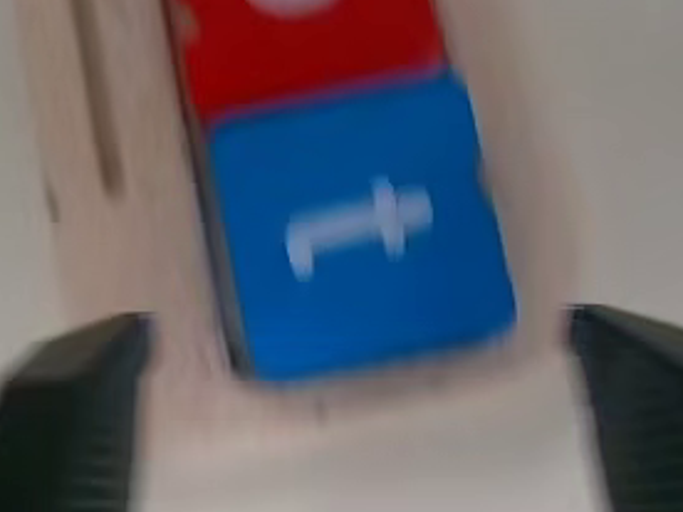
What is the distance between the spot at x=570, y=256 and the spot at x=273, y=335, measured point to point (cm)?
4.3 centimetres
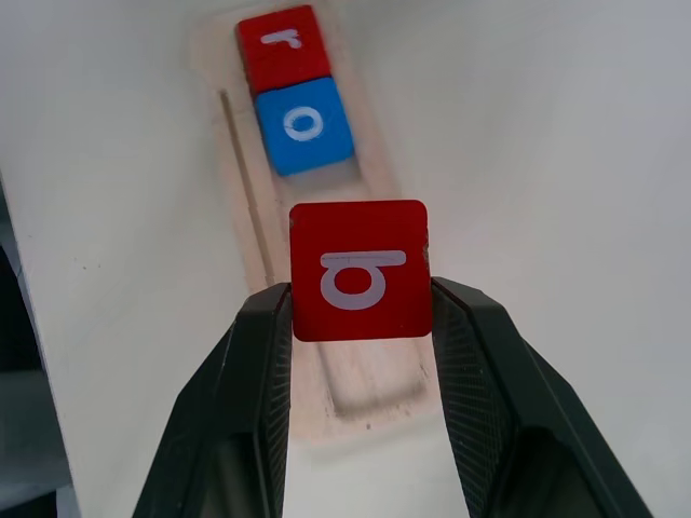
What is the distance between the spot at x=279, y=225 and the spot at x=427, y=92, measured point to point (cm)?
8.1 centimetres
